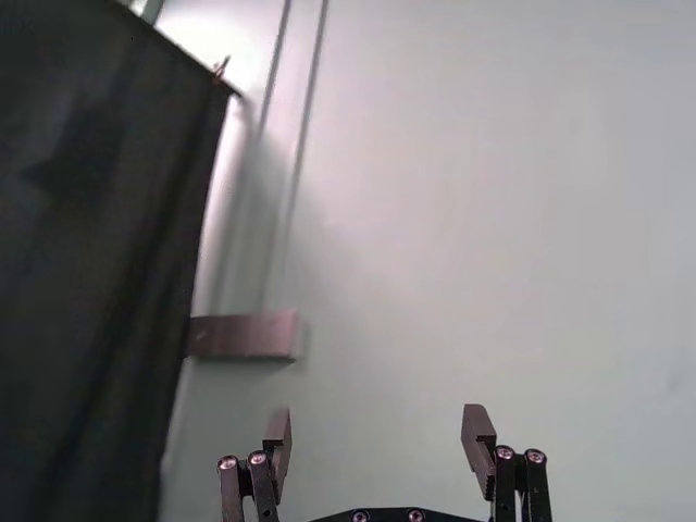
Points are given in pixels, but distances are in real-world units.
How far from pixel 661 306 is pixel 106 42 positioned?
45.72 inches

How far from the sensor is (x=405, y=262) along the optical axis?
805 millimetres

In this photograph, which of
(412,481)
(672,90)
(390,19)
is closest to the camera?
(412,481)

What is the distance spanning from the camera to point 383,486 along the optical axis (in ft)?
2.206

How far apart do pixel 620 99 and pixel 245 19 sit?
1090 millimetres

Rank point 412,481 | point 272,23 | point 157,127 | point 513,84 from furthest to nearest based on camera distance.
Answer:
point 272,23 > point 157,127 > point 513,84 > point 412,481

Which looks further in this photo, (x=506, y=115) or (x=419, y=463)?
(x=506, y=115)

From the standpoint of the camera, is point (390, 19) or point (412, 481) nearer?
point (412, 481)

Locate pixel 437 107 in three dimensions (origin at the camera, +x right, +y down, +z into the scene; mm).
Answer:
(192, -329, 907)

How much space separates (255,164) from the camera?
1.070 m

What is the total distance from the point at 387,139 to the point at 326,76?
0.287 m

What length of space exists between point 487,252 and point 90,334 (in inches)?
29.26

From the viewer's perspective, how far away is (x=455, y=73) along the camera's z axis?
0.922 m

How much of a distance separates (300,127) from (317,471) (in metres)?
0.757

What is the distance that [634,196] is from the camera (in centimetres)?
68.1

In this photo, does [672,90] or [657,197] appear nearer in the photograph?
[657,197]

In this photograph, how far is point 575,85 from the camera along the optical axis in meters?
0.797

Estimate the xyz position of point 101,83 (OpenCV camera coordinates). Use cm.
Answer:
(-52.0, -37.9, 89.9)

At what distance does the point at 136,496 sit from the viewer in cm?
78.2

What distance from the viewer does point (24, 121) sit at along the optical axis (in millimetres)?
766

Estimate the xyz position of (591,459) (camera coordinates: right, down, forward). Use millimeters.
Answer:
(332, 269, 577)

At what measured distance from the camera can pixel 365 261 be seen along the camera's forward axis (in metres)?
0.840

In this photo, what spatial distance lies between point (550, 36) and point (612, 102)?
0.212m
